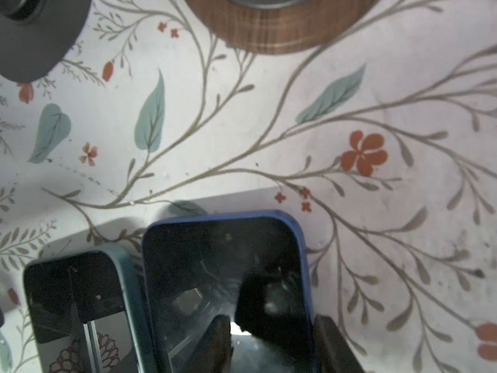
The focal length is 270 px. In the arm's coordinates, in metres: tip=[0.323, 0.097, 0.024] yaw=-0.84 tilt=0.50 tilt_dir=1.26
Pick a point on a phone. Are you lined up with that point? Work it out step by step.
Phone: at (223, 264)
Going straight down, the gripper lands at: (278, 322)
Offset right in the picture ≈ -0.023 m
Offset up in the picture ≈ 0.019 m
Picture right, in the arm's axes = (cos(yaw), sin(yaw)) = (cos(-0.84), sin(-0.84)) = (0.667, -0.745)
Picture up, in the arm's axes = (-sin(yaw), cos(yaw)) = (0.745, 0.667)
Move = offset right × picture right + offset up × picture up = -0.023 × (0.667, -0.745) + 0.019 × (0.745, 0.667) = (-0.001, 0.030) m
New position = tip + move = (0.323, 0.097) + (-0.001, 0.030) = (0.322, 0.127) m
Length of the move = √((-0.001)² + 0.030²) = 0.030 m
Lined up (within 0.02 m)? 0.030 ≥ 0.02, so no
